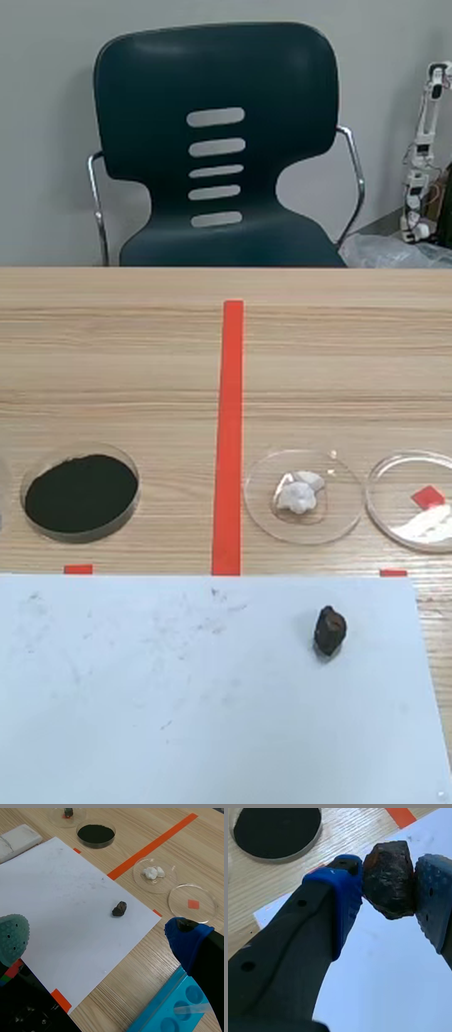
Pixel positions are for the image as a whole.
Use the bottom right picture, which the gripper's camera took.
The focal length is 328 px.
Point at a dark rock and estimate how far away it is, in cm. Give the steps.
Pixel: (389, 875)
Edges: (386, 842), (389, 919)
Apparent size = √((389 - 386)² + (919 - 842)²) = 77 px
Real size ≈ 3.4 cm
Depth = focal length × real size / apparent size = 328 × 3.4 / 77 = 14.5 cm
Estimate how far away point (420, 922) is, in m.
0.143
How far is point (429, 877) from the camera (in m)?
0.129
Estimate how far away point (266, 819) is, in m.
0.318
